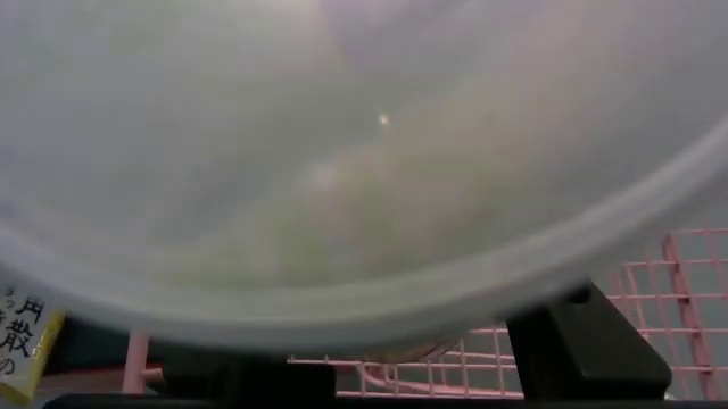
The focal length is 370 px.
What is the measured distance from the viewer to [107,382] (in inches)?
16.34

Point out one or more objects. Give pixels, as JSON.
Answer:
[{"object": "lid", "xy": [341, 148]}]

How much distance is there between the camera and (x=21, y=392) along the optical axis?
0.400m

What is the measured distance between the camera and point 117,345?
0.414 meters
